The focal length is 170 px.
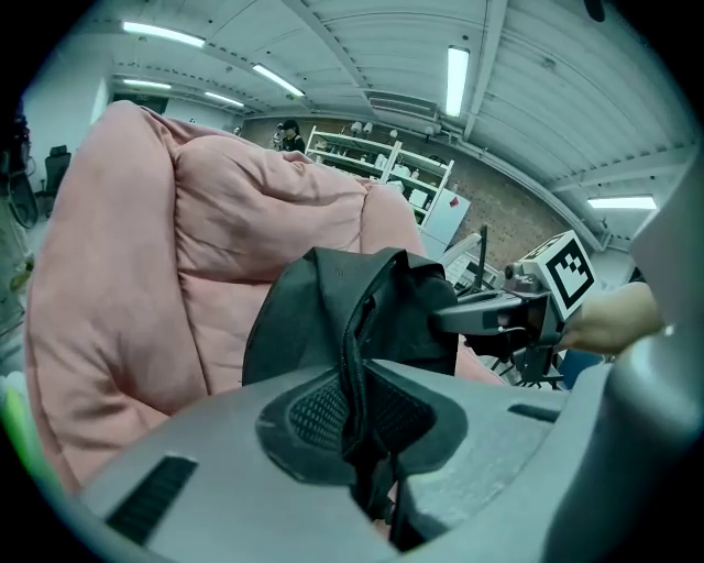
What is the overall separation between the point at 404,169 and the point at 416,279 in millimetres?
3370

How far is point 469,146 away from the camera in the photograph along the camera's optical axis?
222.2 cm

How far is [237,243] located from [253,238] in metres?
0.03

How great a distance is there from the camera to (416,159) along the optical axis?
2.55 metres

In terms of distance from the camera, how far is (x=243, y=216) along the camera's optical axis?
0.636 ft

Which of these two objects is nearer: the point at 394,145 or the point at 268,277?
the point at 268,277

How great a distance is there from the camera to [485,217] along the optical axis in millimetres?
2763

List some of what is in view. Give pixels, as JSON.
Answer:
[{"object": "backpack", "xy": [320, 315]}]

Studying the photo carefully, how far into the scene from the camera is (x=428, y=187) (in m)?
2.60

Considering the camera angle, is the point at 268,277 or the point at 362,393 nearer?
the point at 362,393

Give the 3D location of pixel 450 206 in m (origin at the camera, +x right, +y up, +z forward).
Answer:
(1.686, 1.311, 2.549)

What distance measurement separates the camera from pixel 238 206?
0.608ft

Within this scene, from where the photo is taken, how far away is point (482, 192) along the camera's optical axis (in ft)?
8.66

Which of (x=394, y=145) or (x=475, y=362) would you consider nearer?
(x=475, y=362)

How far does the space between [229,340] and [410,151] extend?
4.11m

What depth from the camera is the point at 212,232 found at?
175 mm

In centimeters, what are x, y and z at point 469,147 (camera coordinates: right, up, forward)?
(214.4, 249.0, 224.2)

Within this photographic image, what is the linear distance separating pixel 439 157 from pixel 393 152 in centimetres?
84.9
